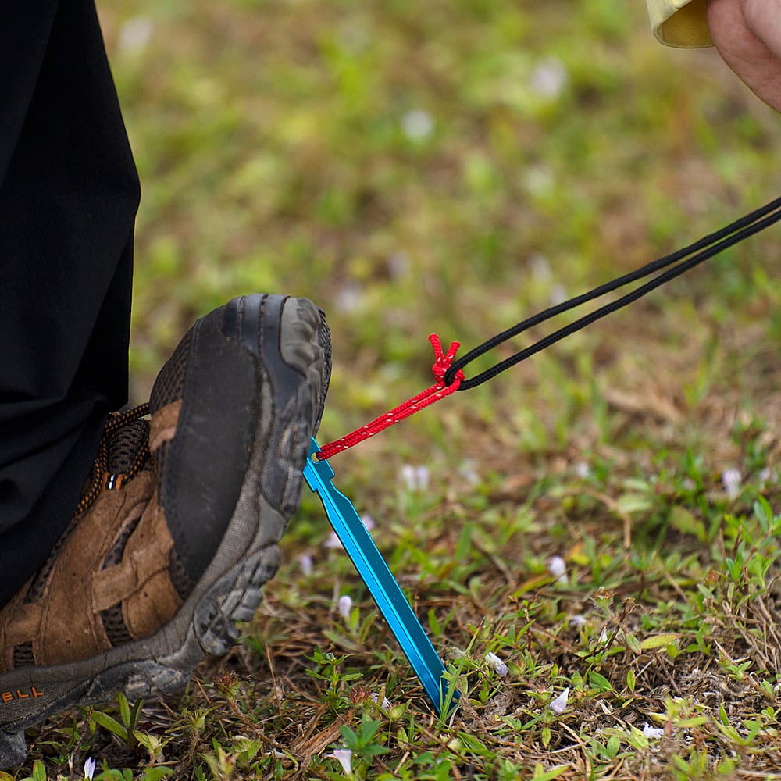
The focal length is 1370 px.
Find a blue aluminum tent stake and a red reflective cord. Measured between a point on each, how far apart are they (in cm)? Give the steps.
Blue aluminum tent stake: pixel (379, 579), depth ≈ 66.5 cm
Red reflective cord: pixel (406, 405), depth ≈ 69.4 cm
Offset in the image plane ≈ 8.5 cm
Depth offset = 69.4 - 66.5 = 2.9 cm
Total distance = √(offset in the image plane² + depth offset²) = √(8.5² + 2.9²) = 9.0 cm
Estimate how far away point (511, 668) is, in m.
0.70
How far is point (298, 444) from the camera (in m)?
0.63
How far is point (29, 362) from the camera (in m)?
0.66
